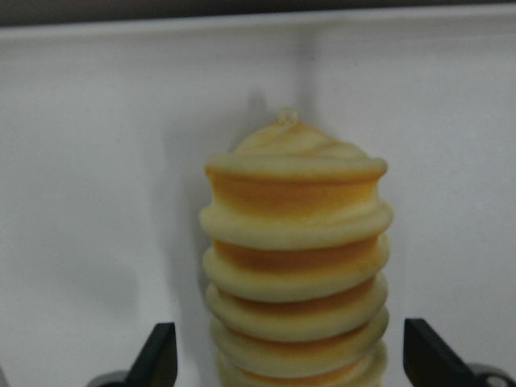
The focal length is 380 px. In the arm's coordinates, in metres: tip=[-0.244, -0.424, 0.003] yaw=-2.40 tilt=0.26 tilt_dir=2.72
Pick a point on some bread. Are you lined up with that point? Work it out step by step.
Bread: pixel (295, 258)
Going straight down, the gripper lands at: (283, 313)
Offset right in the image ≈ -0.005 m, after correcting for the viewing angle (in raw pixels, the point is right of the landing spot)
Offset up in the image ≈ 0.054 m
Image right, in the arm's axes = (cos(yaw), sin(yaw)) = (cos(-2.40), sin(-2.40)) = (-0.737, -0.675)
Image up, in the arm's axes = (-sin(yaw), cos(yaw)) = (0.675, -0.737)
Move = offset right × image right + offset up × image up = -0.005 × (-0.737, -0.675) + 0.054 × (0.675, -0.737) = (0.040, -0.036) m
Goal = tip + move = (-0.244, -0.424) + (0.040, -0.036) = (-0.204, -0.460) m
Length of the move = √(0.040² + (-0.036)²) = 0.054 m
Lined up (within 0.02 m)? 0.054 ≥ 0.02, so no
